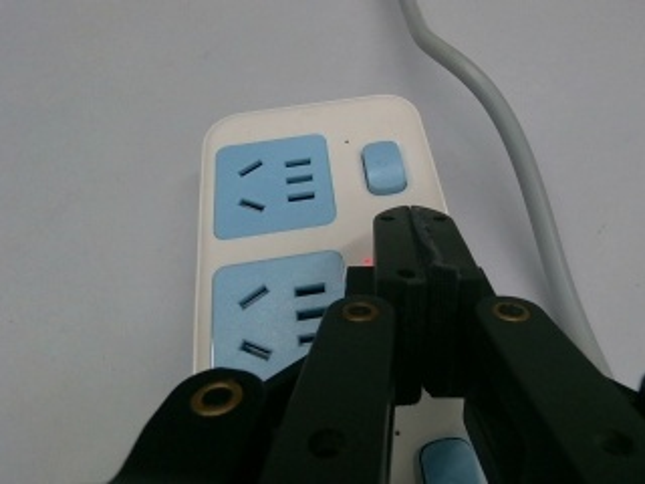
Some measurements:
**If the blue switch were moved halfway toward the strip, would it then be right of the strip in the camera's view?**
yes

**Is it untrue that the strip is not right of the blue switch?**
no

